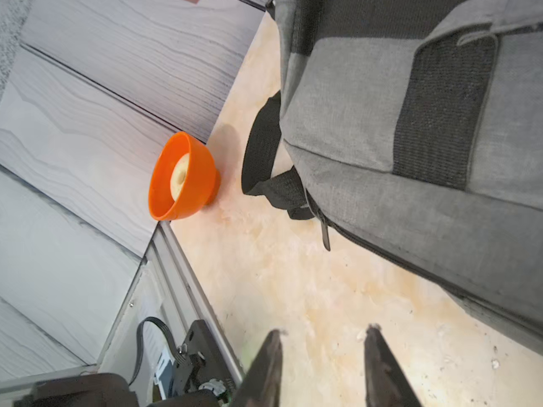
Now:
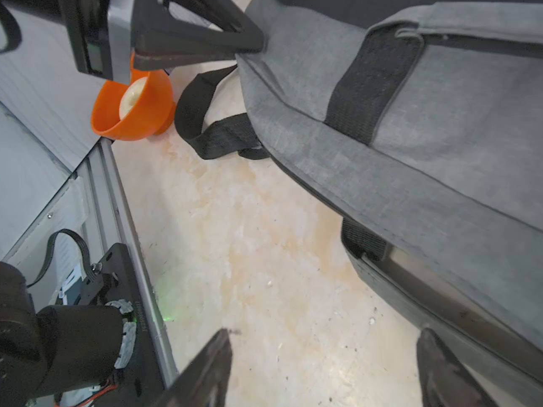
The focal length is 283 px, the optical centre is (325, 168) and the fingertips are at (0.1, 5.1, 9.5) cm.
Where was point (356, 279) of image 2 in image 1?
[461, 316]
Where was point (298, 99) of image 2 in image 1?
[354, 152]
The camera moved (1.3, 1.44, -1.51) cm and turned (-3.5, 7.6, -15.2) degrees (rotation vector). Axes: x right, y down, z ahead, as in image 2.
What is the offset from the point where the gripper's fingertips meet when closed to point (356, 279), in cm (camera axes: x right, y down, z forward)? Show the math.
In image 1: (461, 316)
Lens distortion: small
Corrected for the turn = (461, 316) rotated by (3.5, -7.6, 15.2) degrees = (377, 312)
Parallax in y = 312 − 279 = 33 px
Pixels from centre = 312 − 168 = 144 px
Depth = (focal length × move down − pixels from centre × move ahead) / parallax = (283 × 1.44 − 144 × (-1.51)) / 33 = (407.52 − (-217.44)) / 33 = 624.96 / 33 = 18.9 cm
Right of the camera ≈ 2.1 cm
Down from the camera ≈ 6.9 cm
From the fingertips = (right, down, depth) − fingertips = (2.1, 6.9, 18.9) − (0.1, 5.1, 9.5) = (2.0, 1.8, 9.4) cm
Between the fingers? no
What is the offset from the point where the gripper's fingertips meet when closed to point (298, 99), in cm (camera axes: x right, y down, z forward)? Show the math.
In image 1: (354, 152)
Lens distortion: small, but non-square pixels can throw off triangulation
Depth ≈ 17.7 cm
Right of the camera ≈ -1.6 cm
Down from the camera ≈ -4.0 cm
From the fingertips = (right, down, depth) − fingertips = (-1.6, -4.0, 17.7) − (0.1, 5.1, 9.5) = (-1.7, -9.1, 8.2) cm
Between the fingers? no
